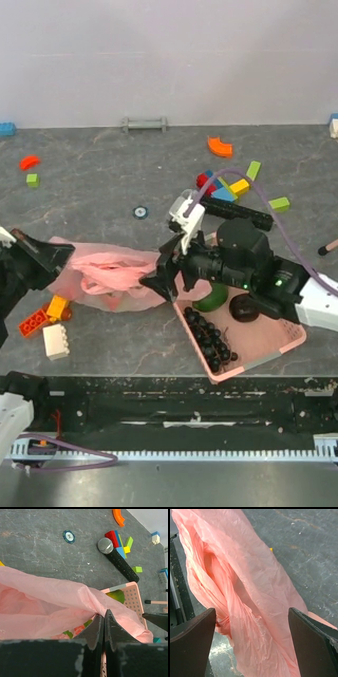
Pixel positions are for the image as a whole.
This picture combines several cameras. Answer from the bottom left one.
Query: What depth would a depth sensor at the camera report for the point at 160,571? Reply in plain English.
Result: I'd estimate 82.5 centimetres.
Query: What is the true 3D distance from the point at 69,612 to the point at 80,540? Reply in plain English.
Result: Close to 37.7 centimetres.
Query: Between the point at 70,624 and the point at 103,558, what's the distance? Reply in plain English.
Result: 42.1 centimetres
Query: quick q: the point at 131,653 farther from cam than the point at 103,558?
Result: No
